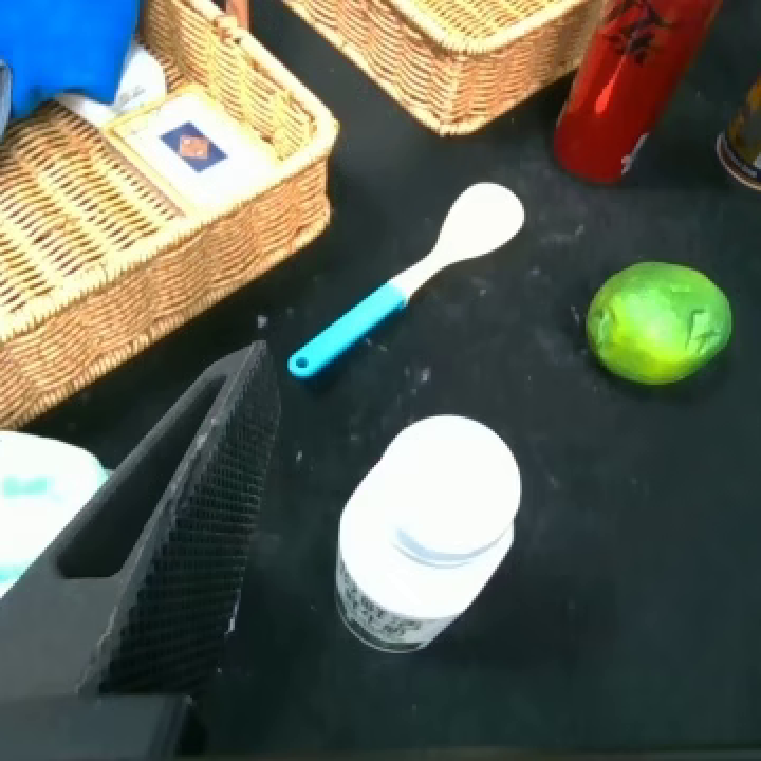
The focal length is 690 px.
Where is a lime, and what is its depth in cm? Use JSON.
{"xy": [662, 320], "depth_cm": 34.8}
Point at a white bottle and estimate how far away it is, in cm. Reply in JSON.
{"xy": [423, 527], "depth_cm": 18.3}
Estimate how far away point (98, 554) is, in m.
0.078
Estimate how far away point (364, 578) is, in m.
0.212
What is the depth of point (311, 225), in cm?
38.5
